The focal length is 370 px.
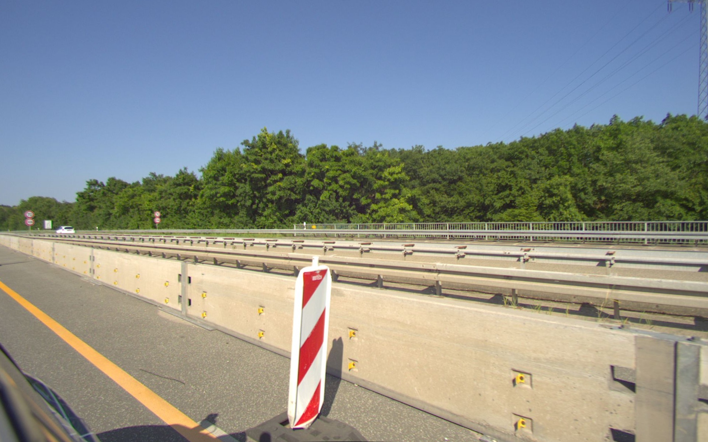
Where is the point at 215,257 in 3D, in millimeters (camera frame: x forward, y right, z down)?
(11177, -4048, 1108)

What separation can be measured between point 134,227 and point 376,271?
6468 cm

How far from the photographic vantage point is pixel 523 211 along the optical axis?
32.2 metres

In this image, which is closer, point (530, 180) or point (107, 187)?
point (530, 180)

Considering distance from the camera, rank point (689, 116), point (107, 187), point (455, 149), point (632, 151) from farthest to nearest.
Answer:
point (107, 187)
point (455, 149)
point (689, 116)
point (632, 151)

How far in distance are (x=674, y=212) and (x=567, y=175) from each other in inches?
420

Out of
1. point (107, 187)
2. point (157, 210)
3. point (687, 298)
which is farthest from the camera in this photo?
point (107, 187)

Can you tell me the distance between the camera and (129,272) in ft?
24.9

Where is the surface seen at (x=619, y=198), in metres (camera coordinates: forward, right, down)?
(35.59, 26.18, -2.03)

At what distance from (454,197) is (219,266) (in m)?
36.0

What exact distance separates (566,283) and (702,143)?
3521 cm

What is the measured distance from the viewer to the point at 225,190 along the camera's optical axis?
39.0 metres

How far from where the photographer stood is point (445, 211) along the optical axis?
4042 centimetres

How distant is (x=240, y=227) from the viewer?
130ft

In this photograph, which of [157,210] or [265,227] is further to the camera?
[157,210]

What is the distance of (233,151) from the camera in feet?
138

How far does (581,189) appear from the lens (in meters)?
32.0

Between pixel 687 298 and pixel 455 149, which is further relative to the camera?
pixel 455 149

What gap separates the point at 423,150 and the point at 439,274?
49200 mm

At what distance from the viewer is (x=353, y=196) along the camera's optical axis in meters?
32.8

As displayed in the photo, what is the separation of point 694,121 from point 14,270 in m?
50.1

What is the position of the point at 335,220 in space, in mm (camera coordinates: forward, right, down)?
(34226, -1222, 92)

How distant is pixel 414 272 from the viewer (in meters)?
6.69
